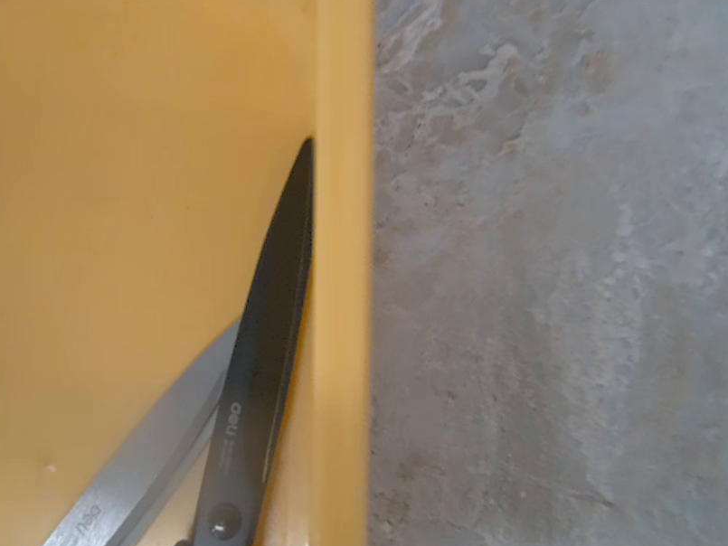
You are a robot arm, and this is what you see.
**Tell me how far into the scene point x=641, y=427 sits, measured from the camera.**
Looks like 5.7 inches.

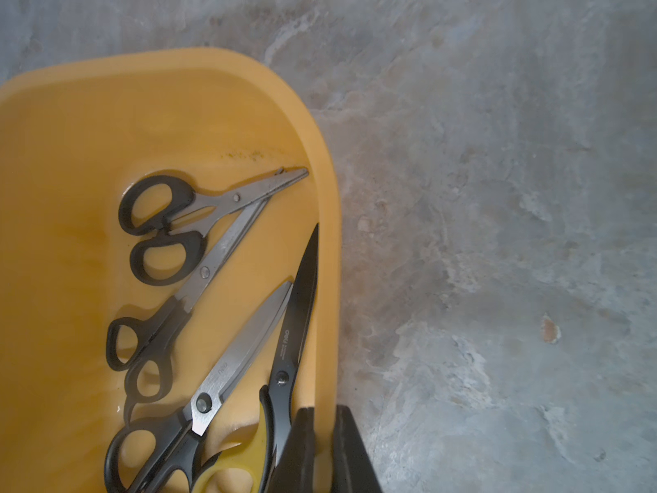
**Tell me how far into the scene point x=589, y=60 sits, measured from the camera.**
Looks like 4.8 inches.

